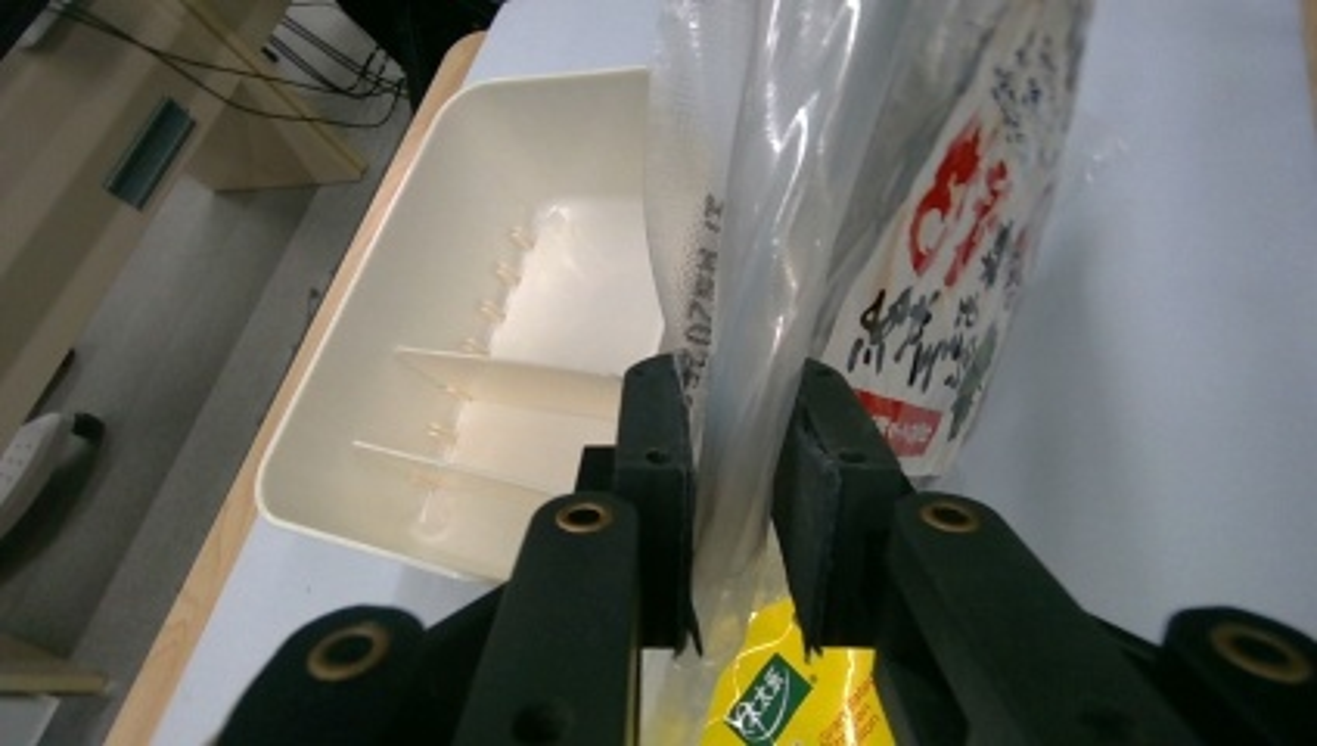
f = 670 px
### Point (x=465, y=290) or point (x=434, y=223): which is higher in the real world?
point (x=434, y=223)

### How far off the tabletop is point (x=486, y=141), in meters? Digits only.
0.066

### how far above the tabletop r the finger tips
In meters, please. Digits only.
0.181

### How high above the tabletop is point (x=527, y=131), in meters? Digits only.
0.063

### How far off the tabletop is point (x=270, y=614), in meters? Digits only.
0.000

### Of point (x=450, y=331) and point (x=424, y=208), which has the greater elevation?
point (x=424, y=208)

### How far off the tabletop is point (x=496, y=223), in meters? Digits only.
0.031

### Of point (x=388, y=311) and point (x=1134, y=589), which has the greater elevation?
point (x=388, y=311)

